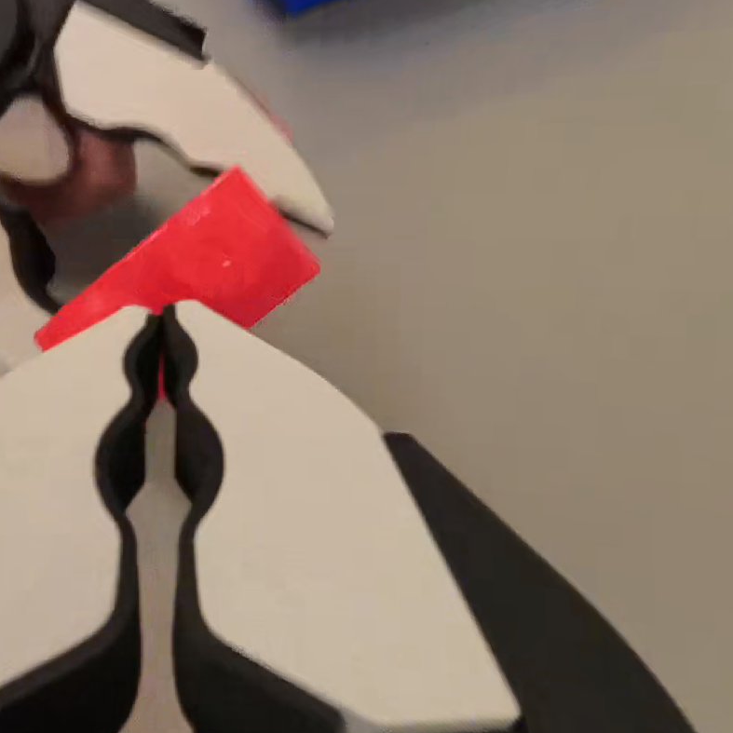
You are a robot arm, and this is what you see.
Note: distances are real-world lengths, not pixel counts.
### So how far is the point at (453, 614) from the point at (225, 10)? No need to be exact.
Roughly 37 cm.

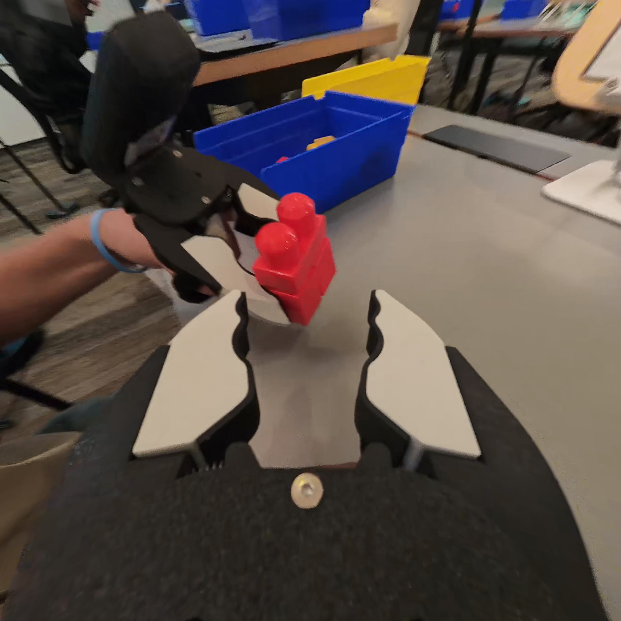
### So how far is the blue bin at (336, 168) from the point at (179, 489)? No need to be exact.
Roughly 41 cm.

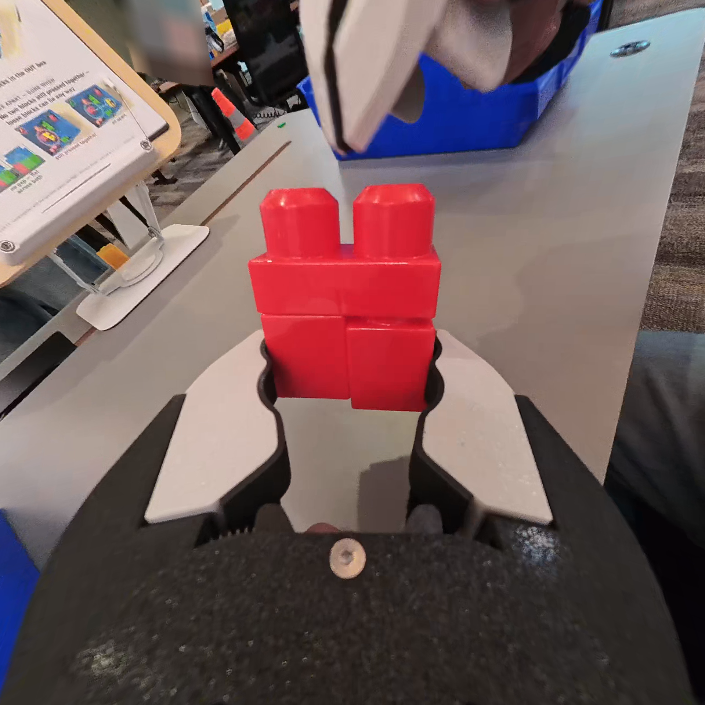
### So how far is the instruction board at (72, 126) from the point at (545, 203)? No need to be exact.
Roughly 52 cm.

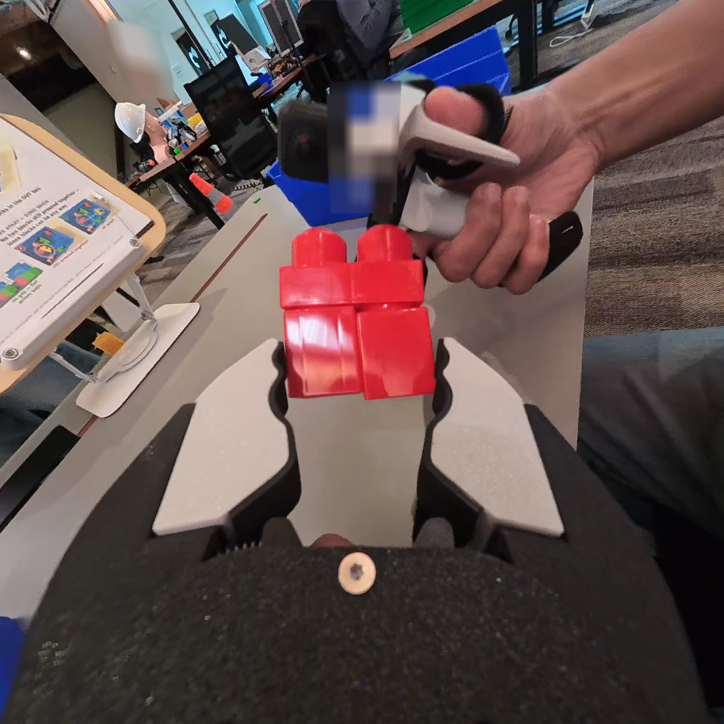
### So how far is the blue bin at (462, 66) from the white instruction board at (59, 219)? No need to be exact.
Roughly 58 cm.

